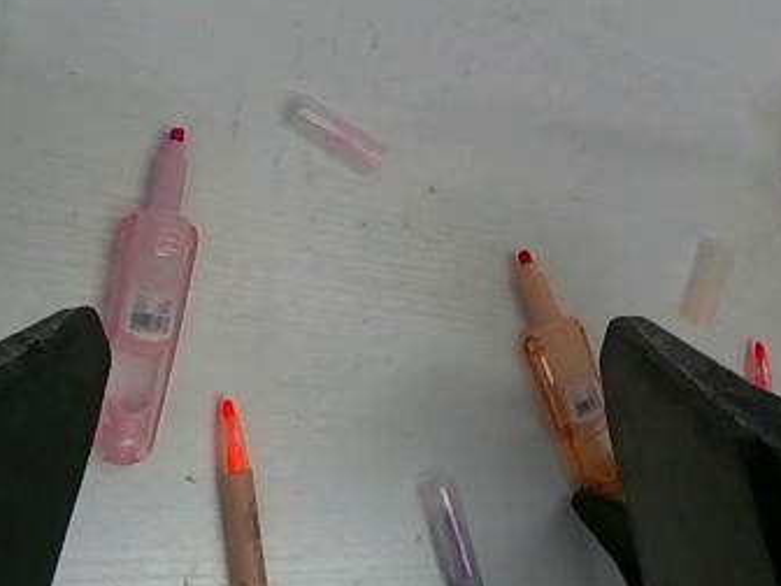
Looking at the image, is the pink pen near (154, 240) situated on the gripper's left or right?
A: left
B: right
=> A
what sideways move puts the gripper in line with the purple pen near (438, 489)?
A: 0.03 meters right
B: 0.03 meters left
=> A
Relative to where the hand is now, is the orange pen near (556, 345) left or right?
A: right
B: left
=> A
How far does the TCP still need to travel forward to reach the level of the purple pen near (438, 489)?
A: 0.14 meters
B: 0.07 meters
=> B
At what distance from the camera does the orange pen near (556, 345) appear?
A: 0.38 meters
B: 0.60 meters
=> A
